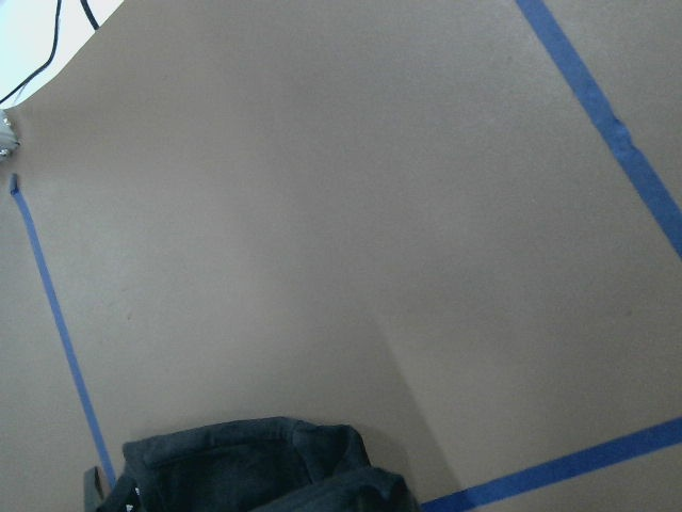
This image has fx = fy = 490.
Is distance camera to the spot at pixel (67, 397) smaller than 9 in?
No.
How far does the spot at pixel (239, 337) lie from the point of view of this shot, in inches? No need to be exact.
About 12 in from the camera.
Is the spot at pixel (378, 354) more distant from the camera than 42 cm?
No.
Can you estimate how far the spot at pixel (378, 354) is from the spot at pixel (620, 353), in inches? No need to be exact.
That's roughly 5 in.
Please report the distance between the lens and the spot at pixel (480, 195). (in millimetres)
252 mm or so.
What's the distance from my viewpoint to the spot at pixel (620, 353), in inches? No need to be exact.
About 9 in.
